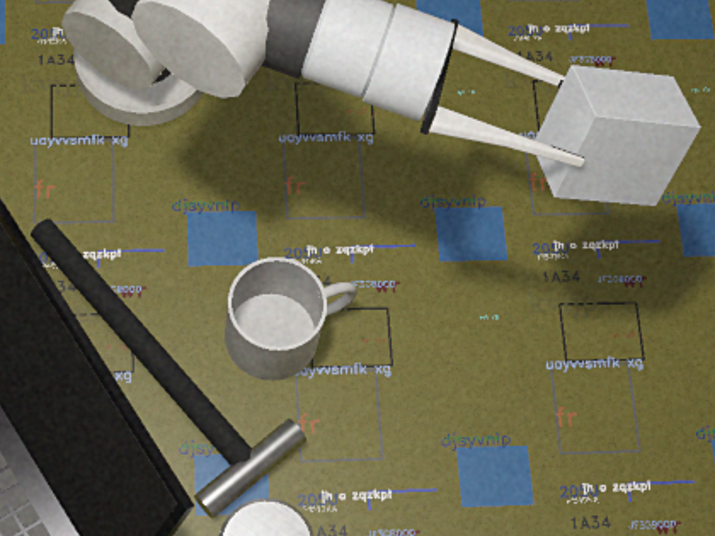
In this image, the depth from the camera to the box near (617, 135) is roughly 1.15 m.
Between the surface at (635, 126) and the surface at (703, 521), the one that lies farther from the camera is the surface at (703, 521).
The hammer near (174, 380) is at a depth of 1.39 m.
